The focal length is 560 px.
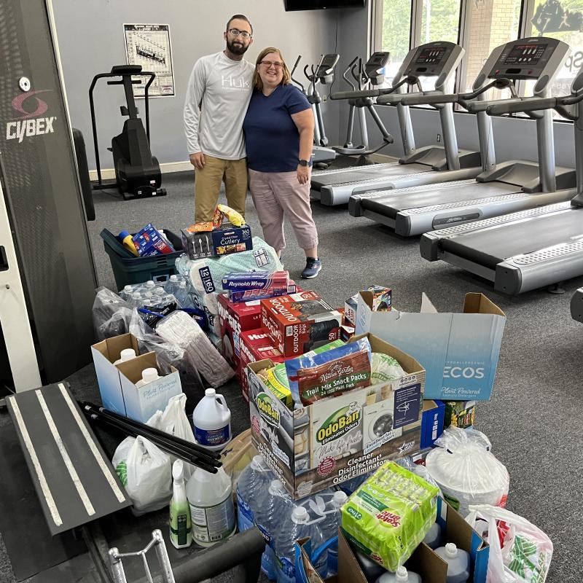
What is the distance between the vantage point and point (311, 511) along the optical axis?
162 centimetres

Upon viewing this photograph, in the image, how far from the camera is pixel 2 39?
2.26 meters

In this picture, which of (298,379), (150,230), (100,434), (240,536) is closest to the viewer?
(240,536)

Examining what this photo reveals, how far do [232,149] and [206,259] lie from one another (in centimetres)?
94

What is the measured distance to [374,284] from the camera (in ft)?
13.0

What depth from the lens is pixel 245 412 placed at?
257cm

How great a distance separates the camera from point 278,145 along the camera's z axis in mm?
3615

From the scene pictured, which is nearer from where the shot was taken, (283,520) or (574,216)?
(283,520)

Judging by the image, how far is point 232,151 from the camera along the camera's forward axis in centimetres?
375

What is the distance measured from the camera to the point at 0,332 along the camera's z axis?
8.29 ft

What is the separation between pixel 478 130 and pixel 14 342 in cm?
510

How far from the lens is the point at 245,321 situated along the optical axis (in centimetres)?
260

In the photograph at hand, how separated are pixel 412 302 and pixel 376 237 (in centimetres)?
145

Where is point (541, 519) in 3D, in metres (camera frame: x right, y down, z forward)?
(0.85, 0.78, 1.91)

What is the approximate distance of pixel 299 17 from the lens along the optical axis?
8.01m

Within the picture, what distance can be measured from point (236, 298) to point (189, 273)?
1.54 feet

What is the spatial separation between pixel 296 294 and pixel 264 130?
1.44 meters

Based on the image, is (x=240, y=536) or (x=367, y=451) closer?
(x=240, y=536)

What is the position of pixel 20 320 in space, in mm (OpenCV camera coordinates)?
(-1204, 128, 2467)

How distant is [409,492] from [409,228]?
345cm

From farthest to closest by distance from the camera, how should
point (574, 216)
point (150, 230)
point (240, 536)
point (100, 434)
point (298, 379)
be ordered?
1. point (574, 216)
2. point (150, 230)
3. point (100, 434)
4. point (298, 379)
5. point (240, 536)

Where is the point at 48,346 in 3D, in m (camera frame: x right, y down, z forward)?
(-1.18, 0.27, 2.69)

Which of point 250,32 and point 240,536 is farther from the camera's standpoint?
point 250,32
